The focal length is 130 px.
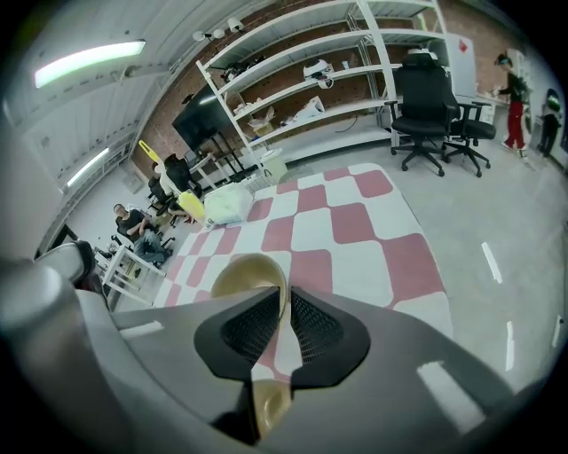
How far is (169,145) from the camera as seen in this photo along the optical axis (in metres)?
2.467

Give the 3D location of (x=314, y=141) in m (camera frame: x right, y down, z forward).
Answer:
(0.495, -1.306, 1.940)

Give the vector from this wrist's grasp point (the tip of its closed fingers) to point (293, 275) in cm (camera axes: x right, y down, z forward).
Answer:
(2.1, 2.8, 8.7)

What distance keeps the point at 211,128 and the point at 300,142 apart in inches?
59.94

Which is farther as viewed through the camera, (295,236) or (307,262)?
(295,236)

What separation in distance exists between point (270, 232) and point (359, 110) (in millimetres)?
2428

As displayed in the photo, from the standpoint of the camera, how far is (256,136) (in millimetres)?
1702

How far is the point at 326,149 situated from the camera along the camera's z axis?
163.0 cm

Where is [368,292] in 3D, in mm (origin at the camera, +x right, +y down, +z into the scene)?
(103, 85, 135)

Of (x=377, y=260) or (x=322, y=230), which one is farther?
(x=322, y=230)

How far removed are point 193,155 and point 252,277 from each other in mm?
3150

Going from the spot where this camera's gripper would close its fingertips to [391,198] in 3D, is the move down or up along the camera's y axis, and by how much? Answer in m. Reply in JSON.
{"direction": "up", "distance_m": 0.096}

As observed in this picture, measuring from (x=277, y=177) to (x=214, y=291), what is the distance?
1759 mm

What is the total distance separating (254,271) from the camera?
19.1 cm

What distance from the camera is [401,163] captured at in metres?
1.084

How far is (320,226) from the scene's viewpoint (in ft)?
0.763

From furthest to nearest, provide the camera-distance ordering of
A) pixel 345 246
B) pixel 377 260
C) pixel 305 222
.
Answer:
pixel 305 222, pixel 345 246, pixel 377 260

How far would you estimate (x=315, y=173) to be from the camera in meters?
1.648

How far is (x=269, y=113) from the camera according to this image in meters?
1.445

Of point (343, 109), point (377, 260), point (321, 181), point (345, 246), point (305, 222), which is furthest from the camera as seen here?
point (343, 109)

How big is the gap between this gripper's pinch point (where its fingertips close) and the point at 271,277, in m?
0.077

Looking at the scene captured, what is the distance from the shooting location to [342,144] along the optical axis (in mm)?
1541

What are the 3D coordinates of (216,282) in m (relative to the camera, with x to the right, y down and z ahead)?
(-0.098, 0.088, 0.174)

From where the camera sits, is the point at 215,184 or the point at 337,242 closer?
the point at 337,242

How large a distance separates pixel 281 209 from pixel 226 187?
16.1 centimetres

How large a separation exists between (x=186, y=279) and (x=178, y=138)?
3646 millimetres

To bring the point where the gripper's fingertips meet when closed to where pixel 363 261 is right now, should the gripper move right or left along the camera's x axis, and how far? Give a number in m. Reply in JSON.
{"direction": "right", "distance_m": 0.115}
